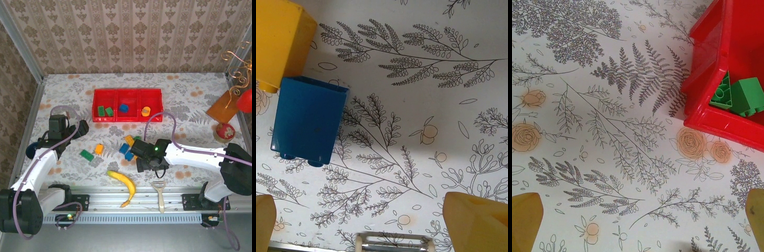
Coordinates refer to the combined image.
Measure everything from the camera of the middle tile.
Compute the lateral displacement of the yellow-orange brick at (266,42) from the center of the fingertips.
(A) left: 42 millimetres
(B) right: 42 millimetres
A
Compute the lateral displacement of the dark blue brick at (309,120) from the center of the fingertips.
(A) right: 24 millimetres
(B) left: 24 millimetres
B
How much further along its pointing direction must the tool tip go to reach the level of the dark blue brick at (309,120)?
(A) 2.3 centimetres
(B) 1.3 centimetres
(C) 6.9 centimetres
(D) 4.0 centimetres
A
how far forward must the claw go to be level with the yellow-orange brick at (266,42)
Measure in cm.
3.0 centimetres.
